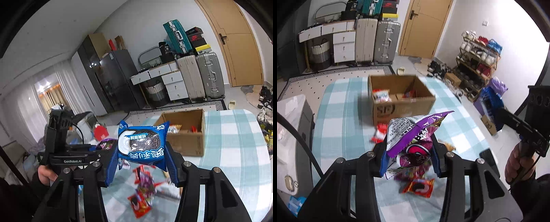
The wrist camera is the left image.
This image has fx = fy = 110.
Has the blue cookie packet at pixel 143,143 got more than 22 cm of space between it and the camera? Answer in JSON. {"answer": false}
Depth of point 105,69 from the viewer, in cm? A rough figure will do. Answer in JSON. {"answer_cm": 237}
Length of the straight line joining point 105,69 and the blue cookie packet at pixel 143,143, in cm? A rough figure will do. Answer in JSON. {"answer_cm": 274}
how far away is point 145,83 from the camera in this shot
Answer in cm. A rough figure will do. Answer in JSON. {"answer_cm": 222}
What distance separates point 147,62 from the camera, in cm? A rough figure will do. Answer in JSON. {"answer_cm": 215}
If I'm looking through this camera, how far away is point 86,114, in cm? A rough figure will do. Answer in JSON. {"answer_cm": 198}
